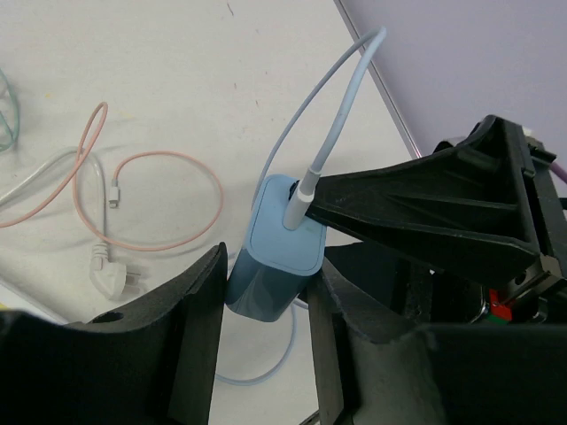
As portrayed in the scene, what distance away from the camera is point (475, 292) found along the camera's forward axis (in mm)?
136

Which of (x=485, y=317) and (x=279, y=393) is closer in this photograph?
(x=485, y=317)

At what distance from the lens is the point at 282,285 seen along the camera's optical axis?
0.12 meters

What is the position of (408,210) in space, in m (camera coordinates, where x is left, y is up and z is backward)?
(-0.047, 0.002, -0.129)

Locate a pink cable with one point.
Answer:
[222,197]

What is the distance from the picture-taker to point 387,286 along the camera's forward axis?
6.60 inches

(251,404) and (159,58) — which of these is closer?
(251,404)

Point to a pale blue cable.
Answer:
(342,113)

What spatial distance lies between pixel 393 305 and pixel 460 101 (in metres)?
0.55

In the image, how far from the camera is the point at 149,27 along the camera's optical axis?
0.42 m

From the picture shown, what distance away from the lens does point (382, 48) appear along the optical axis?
2.215ft

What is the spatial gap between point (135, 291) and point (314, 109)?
35.6 centimetres

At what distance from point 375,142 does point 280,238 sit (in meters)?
0.49

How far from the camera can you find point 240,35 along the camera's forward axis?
1.624 ft

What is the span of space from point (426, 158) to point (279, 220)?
2.83 inches

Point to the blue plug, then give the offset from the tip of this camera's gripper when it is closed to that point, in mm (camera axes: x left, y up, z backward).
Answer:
[277, 251], offset (-4, 6, 36)

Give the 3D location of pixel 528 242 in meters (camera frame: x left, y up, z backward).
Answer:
(-0.080, -0.009, -0.111)

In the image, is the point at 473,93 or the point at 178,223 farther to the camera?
the point at 473,93

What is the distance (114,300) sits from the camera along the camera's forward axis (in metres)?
0.31

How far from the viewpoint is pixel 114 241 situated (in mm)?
324

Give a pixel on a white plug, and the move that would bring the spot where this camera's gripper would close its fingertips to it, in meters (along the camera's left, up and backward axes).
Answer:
[110, 275], offset (0.140, -0.034, -0.144)
